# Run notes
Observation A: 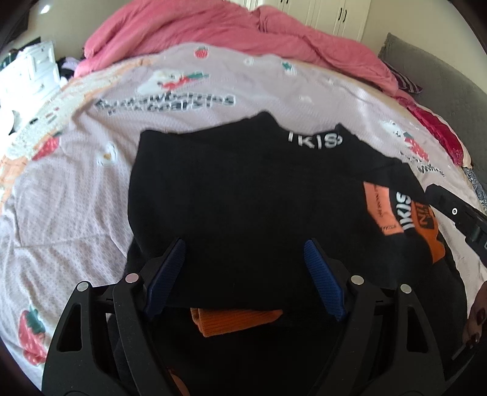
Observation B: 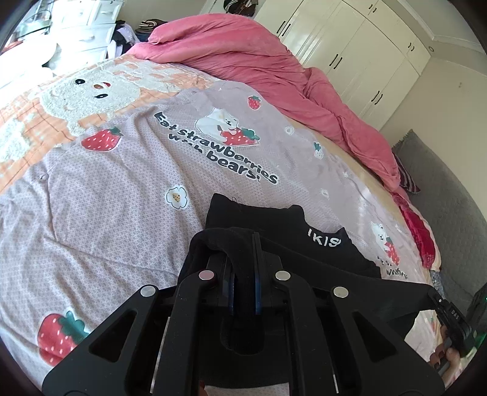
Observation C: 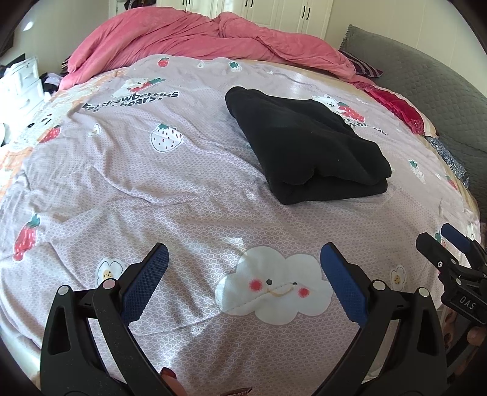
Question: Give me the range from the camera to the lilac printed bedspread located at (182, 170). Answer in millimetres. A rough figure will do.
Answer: About 225 mm

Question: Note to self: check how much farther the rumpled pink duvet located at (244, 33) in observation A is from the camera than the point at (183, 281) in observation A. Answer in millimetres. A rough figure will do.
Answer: About 526 mm

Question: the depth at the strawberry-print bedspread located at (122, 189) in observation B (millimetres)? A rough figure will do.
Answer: About 192 mm

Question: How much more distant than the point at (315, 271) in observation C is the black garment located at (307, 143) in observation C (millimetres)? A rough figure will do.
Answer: About 24 mm

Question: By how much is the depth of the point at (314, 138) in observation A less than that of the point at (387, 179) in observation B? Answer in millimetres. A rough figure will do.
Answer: 712 mm

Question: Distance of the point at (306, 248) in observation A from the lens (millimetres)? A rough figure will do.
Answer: About 110 mm

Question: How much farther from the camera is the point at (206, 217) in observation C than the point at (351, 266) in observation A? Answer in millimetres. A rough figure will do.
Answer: 68 mm

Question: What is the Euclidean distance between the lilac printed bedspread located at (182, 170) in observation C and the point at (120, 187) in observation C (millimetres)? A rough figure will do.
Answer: About 82 mm

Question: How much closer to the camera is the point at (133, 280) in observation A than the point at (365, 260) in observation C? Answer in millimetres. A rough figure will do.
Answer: 99 mm

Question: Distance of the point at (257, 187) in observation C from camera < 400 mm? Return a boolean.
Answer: True

